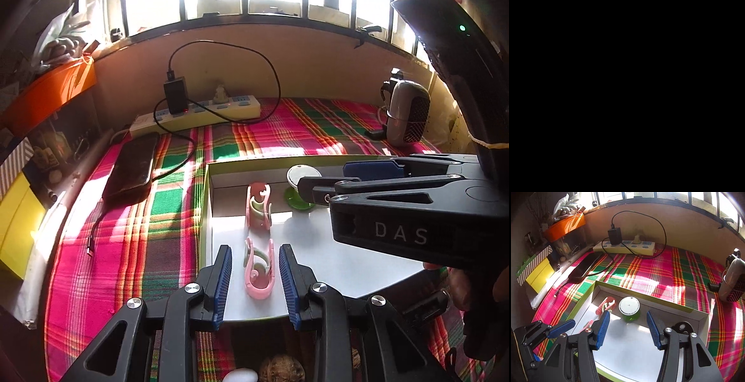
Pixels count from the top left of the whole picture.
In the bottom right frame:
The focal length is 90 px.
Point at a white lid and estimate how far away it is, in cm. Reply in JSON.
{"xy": [629, 309], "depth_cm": 14.0}
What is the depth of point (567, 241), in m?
0.329
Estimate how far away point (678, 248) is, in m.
0.318
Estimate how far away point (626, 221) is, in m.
0.322
